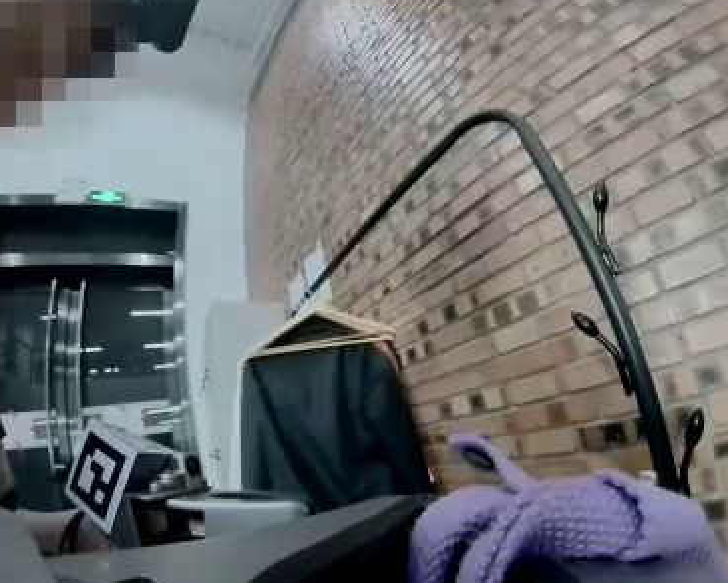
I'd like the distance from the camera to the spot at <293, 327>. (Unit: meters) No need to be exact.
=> 0.91 m, roughly.
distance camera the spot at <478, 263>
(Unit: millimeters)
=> The depth is 706 mm.
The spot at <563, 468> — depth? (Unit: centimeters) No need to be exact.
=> 46 cm.
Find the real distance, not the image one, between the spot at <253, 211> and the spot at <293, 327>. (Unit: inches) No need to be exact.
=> Looks like 80 in.
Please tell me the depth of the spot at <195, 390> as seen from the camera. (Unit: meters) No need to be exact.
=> It's roughly 2.12 m from the lens.
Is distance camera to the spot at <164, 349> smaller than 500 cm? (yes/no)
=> yes
